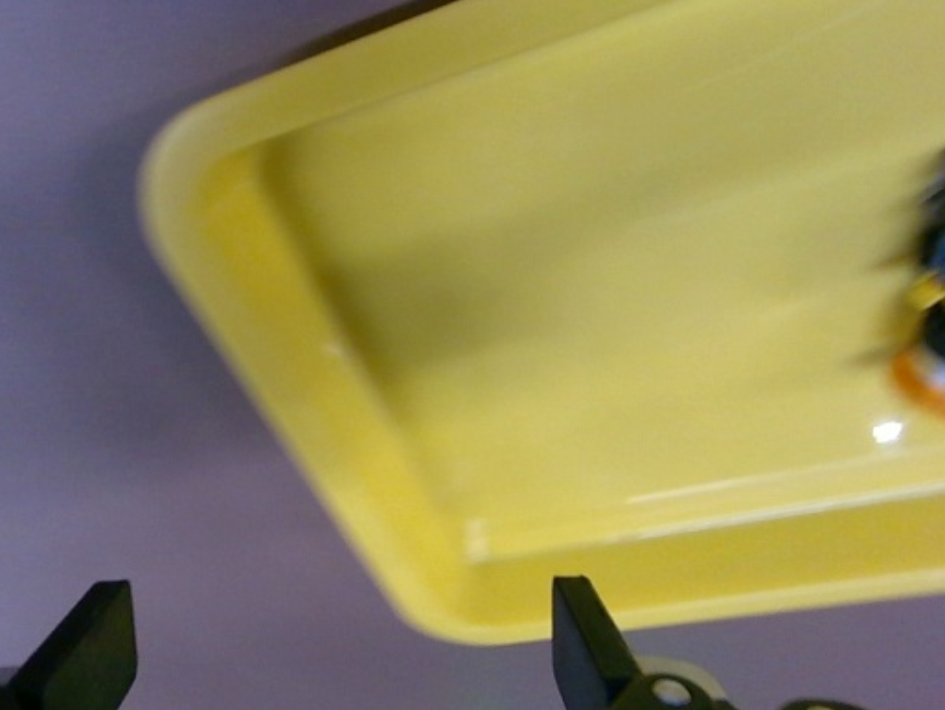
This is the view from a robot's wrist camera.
Please report the left/right offset of the button from the gripper. (in inches) Answer in JSON. Use signs: + is right. Answer: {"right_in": 6.8}
Are my fingertips within 7 in of the yellow tray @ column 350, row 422? Answer in JSON. Answer: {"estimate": true}
